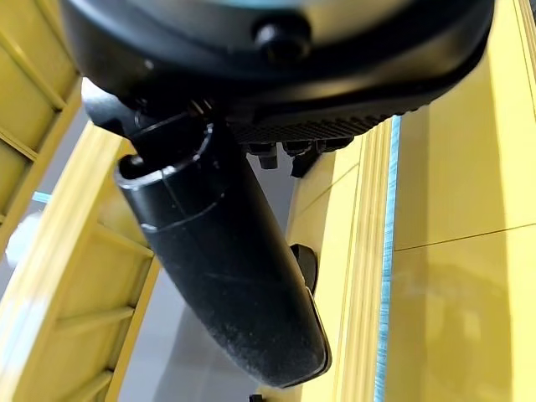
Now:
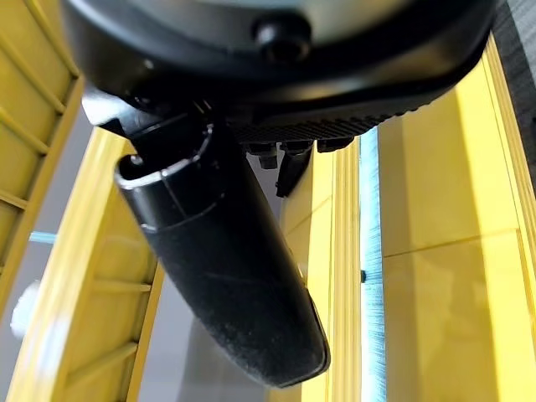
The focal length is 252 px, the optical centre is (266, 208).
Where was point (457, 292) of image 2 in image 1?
[473, 289]
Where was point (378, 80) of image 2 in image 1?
on the gripper
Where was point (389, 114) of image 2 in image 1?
on the gripper
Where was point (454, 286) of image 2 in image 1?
[470, 283]
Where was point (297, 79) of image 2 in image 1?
on the gripper
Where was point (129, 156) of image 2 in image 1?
on the gripper
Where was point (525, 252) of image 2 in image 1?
out of view
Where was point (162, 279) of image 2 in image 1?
hidden
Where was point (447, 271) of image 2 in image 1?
[464, 267]
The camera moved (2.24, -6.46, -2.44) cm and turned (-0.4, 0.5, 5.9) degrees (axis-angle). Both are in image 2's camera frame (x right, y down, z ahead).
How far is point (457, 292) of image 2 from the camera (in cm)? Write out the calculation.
Match in image 1: (473, 289)
Lens distortion: small
Corrected for the turn = (473, 289) rotated by (0.4, -0.5, -5.9) degrees = (476, 265)
Shift in y = 265 − 292 = -27 px
Pixels from centre = 265 − 208 = 57 px
Depth = (focal length × move down − pixels from centre × move ahead) ÷ shift = (252 × (-6.46) − 57 × (-2.44)) ÷ (-27) = (-1627.92 − (-139.08)) ÷ (-27) = -1488.84 ÷ (-27) = 55.1 cm
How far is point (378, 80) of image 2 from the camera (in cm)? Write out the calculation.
Match in image 1: it moves with the camera, so can't triangulate
Depth by eye ≈ 5.1 cm
